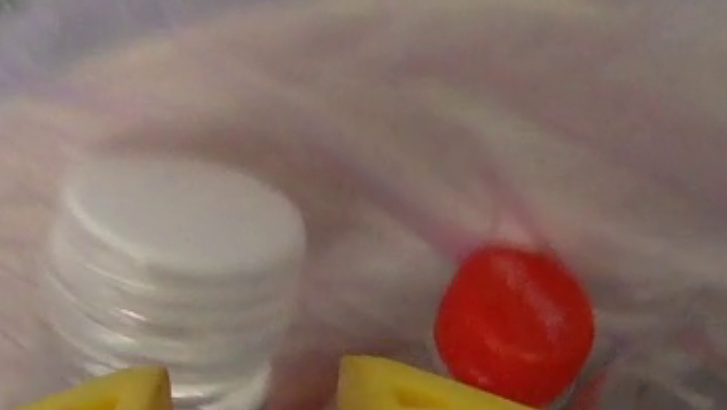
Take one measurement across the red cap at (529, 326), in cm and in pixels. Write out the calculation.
True size ≈ 2.8 cm
Edges: (444, 298), (591, 346)
Size in pixels = √((591 − 444)² + (346 − 298)²) = 155 px
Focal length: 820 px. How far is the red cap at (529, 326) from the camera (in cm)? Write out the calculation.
Depth = focal length × true size / size in pixels = 820 × 2.8 / 155 = 14.8 cm
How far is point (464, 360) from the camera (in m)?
0.158
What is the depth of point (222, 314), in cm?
11.9
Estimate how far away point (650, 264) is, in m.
0.153
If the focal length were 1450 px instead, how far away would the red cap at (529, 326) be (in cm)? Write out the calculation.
Depth = focal length × true size / size in pixels = 1450 × 2.8 / 155 = 26.2 cm
